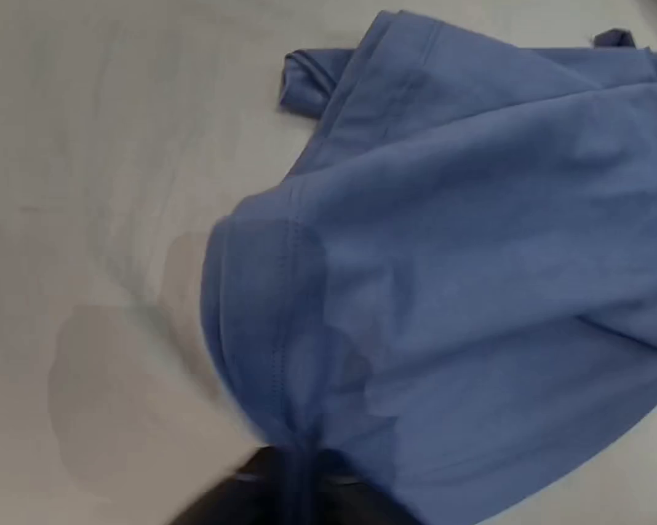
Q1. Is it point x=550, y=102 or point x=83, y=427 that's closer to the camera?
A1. Point x=83, y=427.

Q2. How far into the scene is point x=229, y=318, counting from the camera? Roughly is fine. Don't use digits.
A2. Ninety-eight millimetres.

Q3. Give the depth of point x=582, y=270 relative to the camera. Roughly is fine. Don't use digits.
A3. One hundred seventeen millimetres.

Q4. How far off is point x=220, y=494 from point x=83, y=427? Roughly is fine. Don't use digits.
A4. Fifty-five millimetres.

